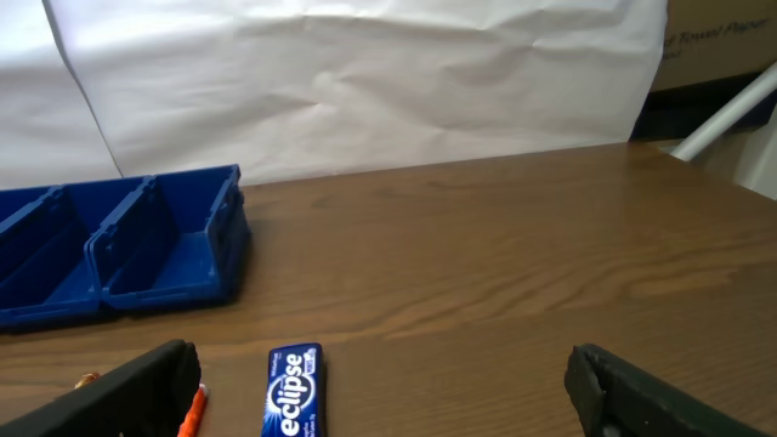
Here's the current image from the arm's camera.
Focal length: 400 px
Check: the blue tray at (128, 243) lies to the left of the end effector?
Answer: yep
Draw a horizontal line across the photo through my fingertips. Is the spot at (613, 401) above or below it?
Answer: below
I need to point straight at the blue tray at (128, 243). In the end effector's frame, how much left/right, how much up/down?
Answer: left: 247 mm; down: 119 mm
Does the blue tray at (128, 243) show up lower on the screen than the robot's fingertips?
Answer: nope
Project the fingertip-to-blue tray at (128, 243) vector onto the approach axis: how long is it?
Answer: 239 mm
